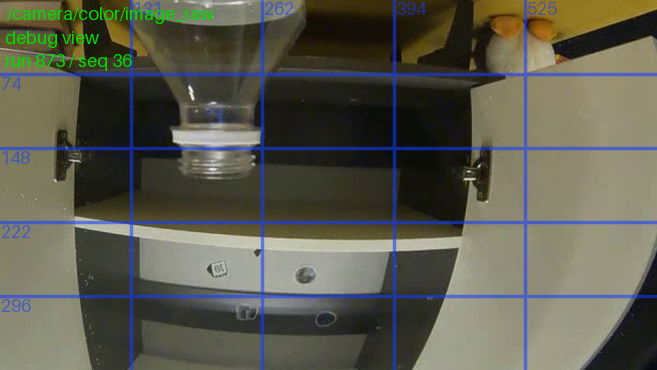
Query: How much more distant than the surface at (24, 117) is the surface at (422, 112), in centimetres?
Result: Approx. 29.6 cm
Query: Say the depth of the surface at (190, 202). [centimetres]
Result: Approx. 47.6 cm
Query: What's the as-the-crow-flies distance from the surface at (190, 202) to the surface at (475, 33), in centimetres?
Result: Approx. 53.3 cm
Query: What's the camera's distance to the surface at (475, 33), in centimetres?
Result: Approx. 47.0 cm
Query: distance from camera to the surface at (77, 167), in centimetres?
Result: Approx. 31.2 cm
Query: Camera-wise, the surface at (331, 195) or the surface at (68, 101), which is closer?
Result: The surface at (68, 101)
